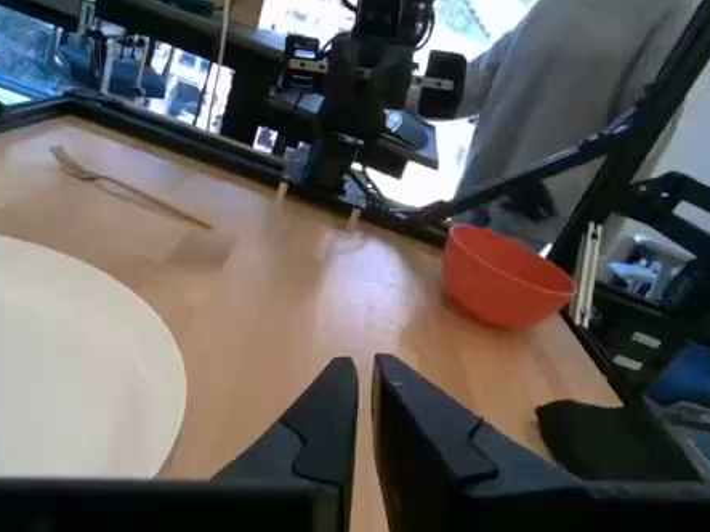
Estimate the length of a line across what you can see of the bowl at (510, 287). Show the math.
True span ≈ 12.7 cm
Edge pixels: (445, 254), (557, 310)
Span in pixels = √((557 - 445)² + (310 - 254)²) = 125 px
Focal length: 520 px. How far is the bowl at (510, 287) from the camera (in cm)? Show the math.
Distance from the camera = focal length · true span / span in pixels = 520 · 12.7 / 125 = 52.8 cm
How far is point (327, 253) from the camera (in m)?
0.59
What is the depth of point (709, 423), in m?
1.52
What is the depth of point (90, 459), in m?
0.25
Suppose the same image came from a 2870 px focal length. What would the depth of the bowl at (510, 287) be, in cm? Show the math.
Distance from the camera = focal length · true span / span in pixels = 2870 · 12.7 / 125 = 291.6 cm
